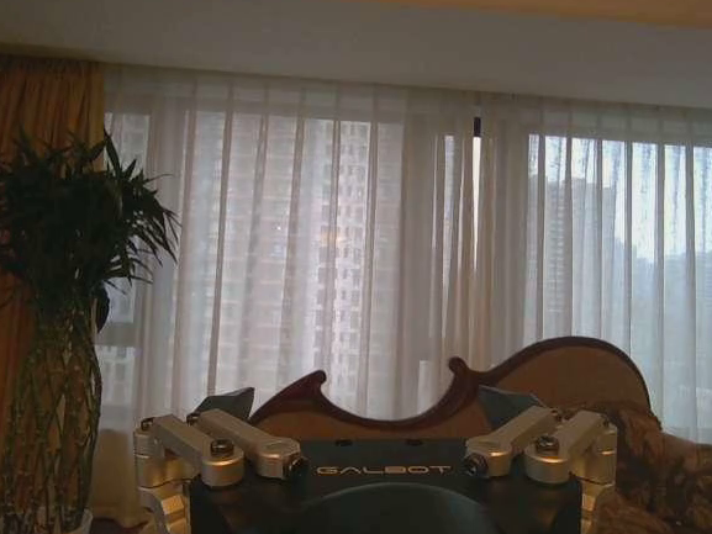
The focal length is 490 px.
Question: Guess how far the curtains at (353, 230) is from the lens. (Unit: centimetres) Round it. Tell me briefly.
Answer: From the viewpoint of this photo, the curtains at (353, 230) is 258 cm away.

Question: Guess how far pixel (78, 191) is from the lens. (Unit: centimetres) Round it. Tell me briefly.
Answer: From the viewpoint of this photo, pixel (78, 191) is 165 cm away.

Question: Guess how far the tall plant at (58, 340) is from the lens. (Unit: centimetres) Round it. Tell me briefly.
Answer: From the viewpoint of this photo, the tall plant at (58, 340) is 167 cm away.

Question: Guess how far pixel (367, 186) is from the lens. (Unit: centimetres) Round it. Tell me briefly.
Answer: From the viewpoint of this photo, pixel (367, 186) is 261 cm away.

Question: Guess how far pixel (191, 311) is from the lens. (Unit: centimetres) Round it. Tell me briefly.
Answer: From the viewpoint of this photo, pixel (191, 311) is 246 cm away.

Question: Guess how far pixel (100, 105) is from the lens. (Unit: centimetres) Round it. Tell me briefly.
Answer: From the viewpoint of this photo, pixel (100, 105) is 242 cm away.

